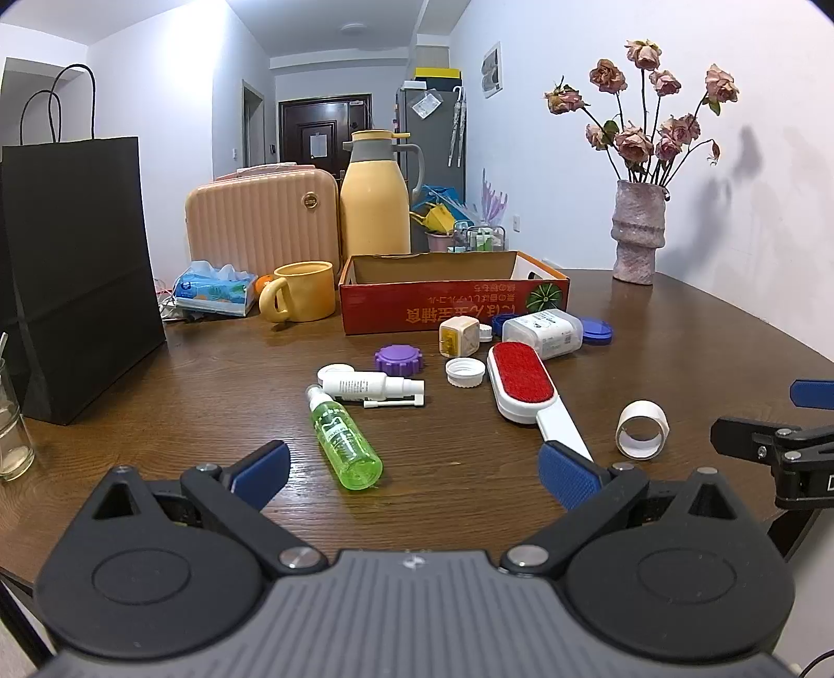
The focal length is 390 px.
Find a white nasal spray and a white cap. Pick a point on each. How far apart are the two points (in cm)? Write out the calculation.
White nasal spray: at (380, 389), depth ~ 36.0 cm
White cap: at (464, 373), depth ~ 39.3 cm
Gap across the image ~ 8.3 cm
Depth gap = 39.3 - 36.0 = 3.3 cm
Straight-line distance = sqrt(gap across the image**2 + depth gap**2) = sqrt(8.3**2 + 3.3**2) = 8.9 cm
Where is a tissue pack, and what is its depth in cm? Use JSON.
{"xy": [224, 290], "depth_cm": 58.6}
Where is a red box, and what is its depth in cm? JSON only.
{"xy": [406, 292], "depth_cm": 51.0}
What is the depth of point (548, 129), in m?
1.544
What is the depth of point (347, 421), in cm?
29.2
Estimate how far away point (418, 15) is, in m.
2.700
